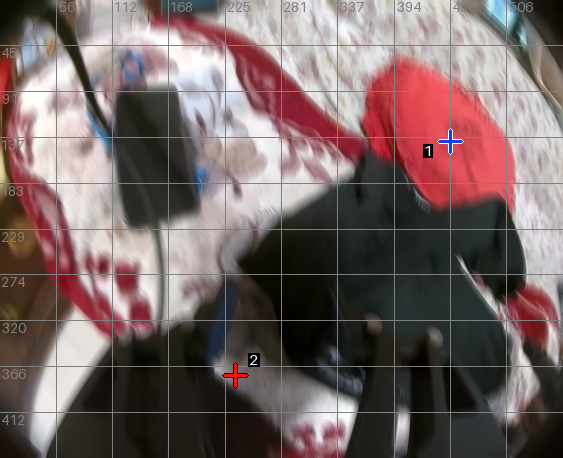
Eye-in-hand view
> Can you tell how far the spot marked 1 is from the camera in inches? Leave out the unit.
10.6
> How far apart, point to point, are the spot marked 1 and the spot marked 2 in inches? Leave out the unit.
17.7
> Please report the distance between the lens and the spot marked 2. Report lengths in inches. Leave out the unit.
5.4
